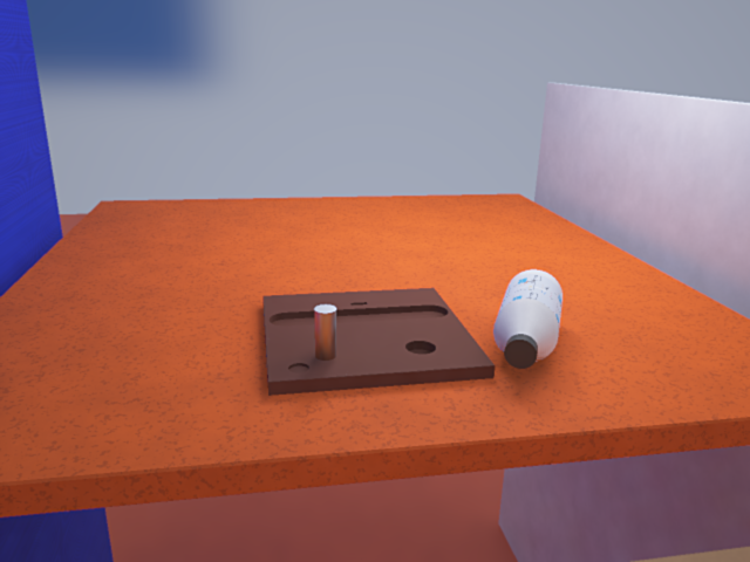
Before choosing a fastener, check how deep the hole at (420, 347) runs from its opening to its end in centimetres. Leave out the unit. 1.0
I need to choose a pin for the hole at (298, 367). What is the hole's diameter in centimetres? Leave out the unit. 1.9
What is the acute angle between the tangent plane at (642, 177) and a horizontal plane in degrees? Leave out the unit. 90
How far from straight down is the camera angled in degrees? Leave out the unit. 70
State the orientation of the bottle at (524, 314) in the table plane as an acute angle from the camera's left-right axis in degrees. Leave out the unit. 72
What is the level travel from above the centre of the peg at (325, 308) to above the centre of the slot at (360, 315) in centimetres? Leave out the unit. 10.7
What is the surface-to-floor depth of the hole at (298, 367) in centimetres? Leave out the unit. 0.3
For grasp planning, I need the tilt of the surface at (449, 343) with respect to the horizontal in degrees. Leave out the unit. 0
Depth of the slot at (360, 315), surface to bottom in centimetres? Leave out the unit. 0.8
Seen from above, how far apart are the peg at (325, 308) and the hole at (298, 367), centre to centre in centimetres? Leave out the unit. 3.4
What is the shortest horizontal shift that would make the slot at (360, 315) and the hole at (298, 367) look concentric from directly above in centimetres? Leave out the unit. 13.9
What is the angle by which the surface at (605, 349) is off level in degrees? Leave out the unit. 0
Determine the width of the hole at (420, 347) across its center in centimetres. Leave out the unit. 3.1
